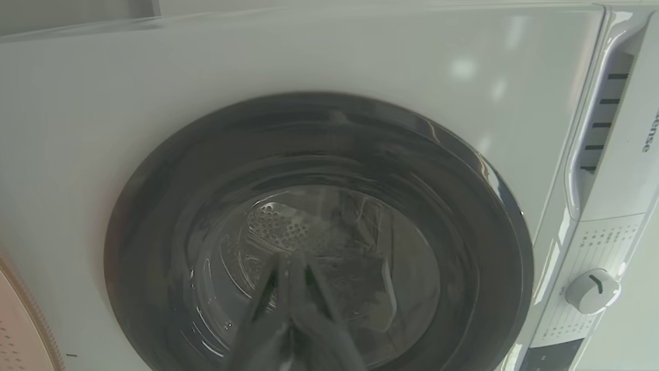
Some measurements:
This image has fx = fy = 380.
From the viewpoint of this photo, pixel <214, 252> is 17.1 in away.
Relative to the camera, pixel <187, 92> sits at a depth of 14.3 in.
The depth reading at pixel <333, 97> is 13.8 in.
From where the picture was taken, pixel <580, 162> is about 15.5 in away.
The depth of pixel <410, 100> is 14.4 in.
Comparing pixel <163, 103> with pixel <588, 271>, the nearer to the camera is pixel <163, 103>.
